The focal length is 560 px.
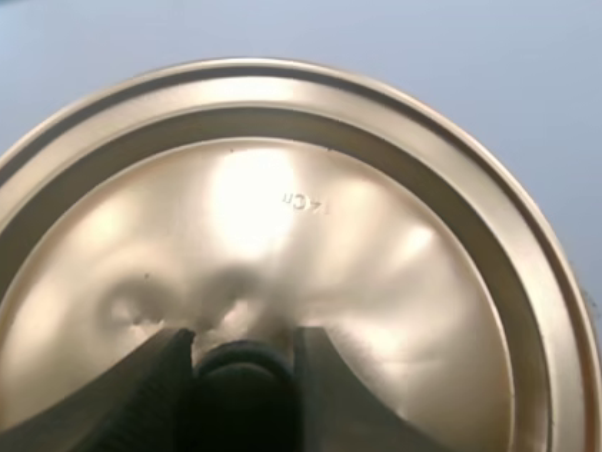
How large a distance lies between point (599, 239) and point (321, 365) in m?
0.417

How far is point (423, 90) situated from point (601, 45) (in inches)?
5.55

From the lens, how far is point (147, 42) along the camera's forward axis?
1.399ft

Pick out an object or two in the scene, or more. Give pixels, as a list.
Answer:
- round gold metal lid (265, 202)

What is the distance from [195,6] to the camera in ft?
1.386

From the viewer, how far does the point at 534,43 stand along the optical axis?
42.1 centimetres

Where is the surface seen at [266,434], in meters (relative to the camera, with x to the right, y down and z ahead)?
(-0.007, 0.043, 0.116)

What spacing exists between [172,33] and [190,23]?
0.016 meters

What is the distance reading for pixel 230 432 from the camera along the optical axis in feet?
0.381

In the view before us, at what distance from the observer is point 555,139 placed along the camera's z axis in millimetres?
432

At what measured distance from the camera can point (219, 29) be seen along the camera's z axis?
16.69 inches

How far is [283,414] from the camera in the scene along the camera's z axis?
116 mm

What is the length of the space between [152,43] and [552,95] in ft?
1.026

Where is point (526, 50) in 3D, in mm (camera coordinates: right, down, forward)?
(174, -135, 422)

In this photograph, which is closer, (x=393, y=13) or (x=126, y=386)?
(x=126, y=386)

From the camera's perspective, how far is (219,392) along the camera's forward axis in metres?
0.117

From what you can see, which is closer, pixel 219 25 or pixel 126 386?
pixel 126 386

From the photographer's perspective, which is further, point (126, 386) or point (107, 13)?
point (107, 13)
